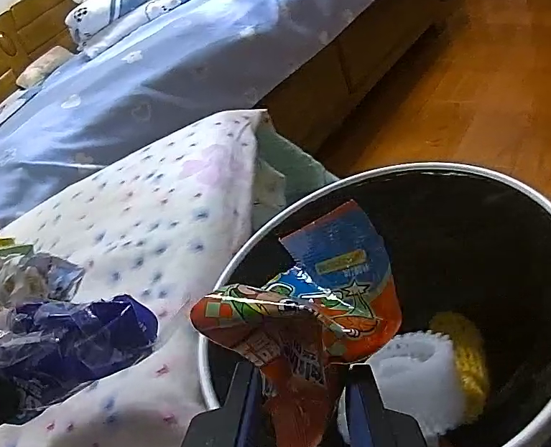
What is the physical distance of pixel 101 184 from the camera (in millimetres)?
415

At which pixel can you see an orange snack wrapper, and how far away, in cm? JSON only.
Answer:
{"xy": [304, 337], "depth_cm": 10.8}

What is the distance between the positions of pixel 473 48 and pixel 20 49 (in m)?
2.287

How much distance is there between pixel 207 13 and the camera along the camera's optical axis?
2.752 ft

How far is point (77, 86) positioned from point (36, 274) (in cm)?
61.2

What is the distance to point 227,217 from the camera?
0.291 meters

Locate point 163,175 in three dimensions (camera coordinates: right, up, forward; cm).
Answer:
(-9.1, 4.0, 35.3)

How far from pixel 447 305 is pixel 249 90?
2.207 ft

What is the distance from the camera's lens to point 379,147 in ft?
3.538

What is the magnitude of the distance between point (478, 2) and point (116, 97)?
171.1 centimetres

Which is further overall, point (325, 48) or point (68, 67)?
point (68, 67)

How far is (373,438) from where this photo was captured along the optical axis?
0.263 ft

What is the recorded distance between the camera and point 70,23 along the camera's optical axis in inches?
65.05

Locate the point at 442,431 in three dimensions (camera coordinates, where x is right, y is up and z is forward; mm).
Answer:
(90, -111, 207)

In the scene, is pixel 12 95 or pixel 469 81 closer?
pixel 469 81

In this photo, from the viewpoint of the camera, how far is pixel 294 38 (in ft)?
3.038

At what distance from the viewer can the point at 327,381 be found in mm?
111

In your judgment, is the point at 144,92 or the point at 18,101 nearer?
the point at 144,92
